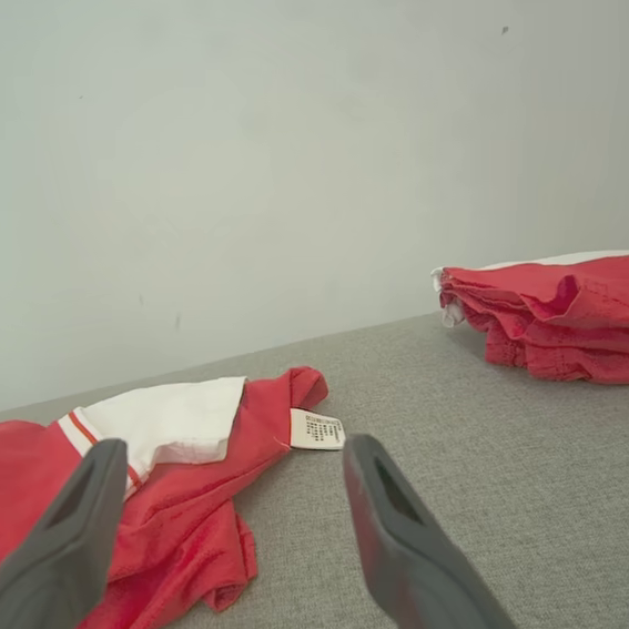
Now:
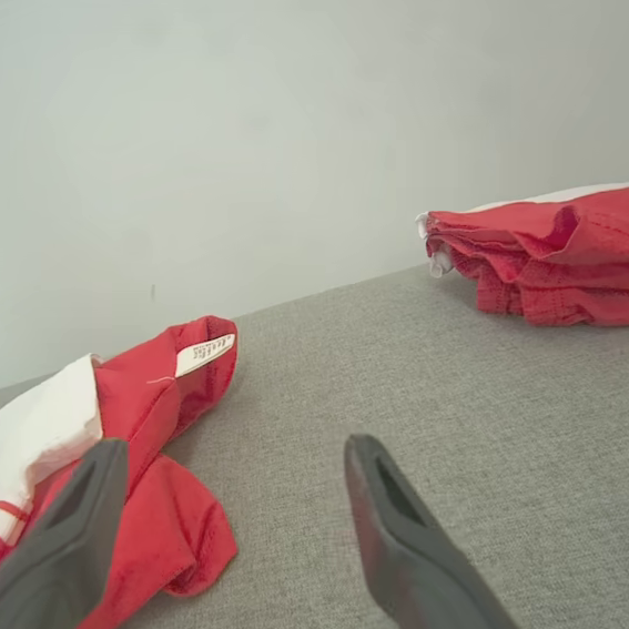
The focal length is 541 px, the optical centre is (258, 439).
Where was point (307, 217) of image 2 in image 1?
[329, 261]
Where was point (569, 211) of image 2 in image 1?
[571, 279]
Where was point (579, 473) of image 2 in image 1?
[571, 517]
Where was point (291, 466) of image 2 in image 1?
[308, 495]
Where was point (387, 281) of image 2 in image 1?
[402, 327]
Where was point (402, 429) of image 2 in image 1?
[411, 467]
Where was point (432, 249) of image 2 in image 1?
[445, 301]
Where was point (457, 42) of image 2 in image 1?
[478, 110]
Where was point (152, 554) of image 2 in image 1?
[183, 566]
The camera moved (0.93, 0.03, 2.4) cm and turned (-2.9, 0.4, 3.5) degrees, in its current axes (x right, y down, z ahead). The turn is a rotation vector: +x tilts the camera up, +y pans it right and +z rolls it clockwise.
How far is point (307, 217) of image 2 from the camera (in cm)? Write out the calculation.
Match in image 1: (329, 261)
Lens distortion: small
With the camera's turn undone = (329, 261) rotated by (2.9, -0.4, -3.5) degrees = (314, 226)
Shift in y = 226 - 217 = 9 px, too small to triangulate
Depth ≈ 56.4 cm
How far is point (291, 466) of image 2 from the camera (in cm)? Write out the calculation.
Match in image 1: (308, 495)
Lens distortion: small
With the camera's turn undone = (308, 495) rotated by (2.9, -0.4, -3.5) degrees = (306, 464)
Shift in x = 306 - 291 = 15 px
Pixels from centre = 306 - 258 = 48 px
Depth = (focal length · move right - pixels from centre · move ahead) / shift = (541 · 0.93 - 48 · 2.4) / 15 = (503.13 - 115.2) / 15 = 387.93 / 15 = 25.9 cm
